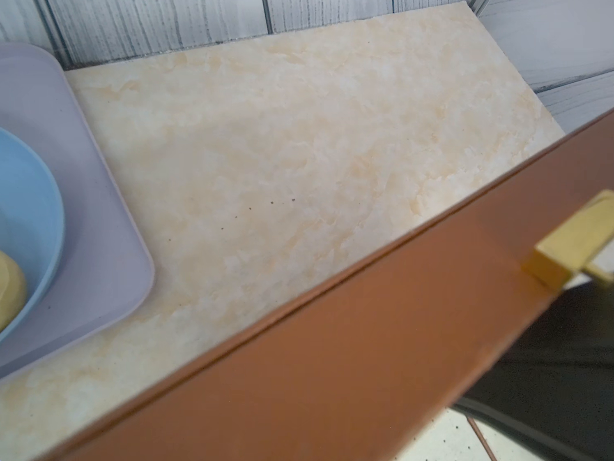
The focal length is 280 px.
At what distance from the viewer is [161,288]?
23.2cm

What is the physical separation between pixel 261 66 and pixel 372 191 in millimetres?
192

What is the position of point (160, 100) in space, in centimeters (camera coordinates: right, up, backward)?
(-14.7, 12.3, -29.4)

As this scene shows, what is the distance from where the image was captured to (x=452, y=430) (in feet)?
0.64

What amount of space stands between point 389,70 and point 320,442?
0.44 metres

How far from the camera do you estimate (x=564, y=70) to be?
451 millimetres

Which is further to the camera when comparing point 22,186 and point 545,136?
point 545,136

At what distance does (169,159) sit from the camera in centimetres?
27.3

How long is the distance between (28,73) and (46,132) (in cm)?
6.0

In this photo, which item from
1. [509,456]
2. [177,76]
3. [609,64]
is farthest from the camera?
[609,64]

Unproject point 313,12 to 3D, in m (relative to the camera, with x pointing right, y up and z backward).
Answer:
(0.011, 0.275, -0.386)

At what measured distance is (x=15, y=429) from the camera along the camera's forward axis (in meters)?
0.18

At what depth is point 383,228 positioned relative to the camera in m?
0.30

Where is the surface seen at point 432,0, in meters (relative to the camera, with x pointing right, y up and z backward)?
(0.210, 0.357, -0.464)

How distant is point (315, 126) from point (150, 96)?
0.17 m

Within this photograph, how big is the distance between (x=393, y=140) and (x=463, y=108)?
144mm

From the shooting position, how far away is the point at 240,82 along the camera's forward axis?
32.4 cm

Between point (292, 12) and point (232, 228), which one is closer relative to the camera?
point (232, 228)

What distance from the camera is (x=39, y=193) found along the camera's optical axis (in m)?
0.22

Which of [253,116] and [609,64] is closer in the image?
[253,116]

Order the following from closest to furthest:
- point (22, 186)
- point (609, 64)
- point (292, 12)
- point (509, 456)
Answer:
point (509, 456) < point (22, 186) < point (292, 12) < point (609, 64)

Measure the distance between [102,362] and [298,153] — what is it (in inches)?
9.60

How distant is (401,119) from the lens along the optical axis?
364mm
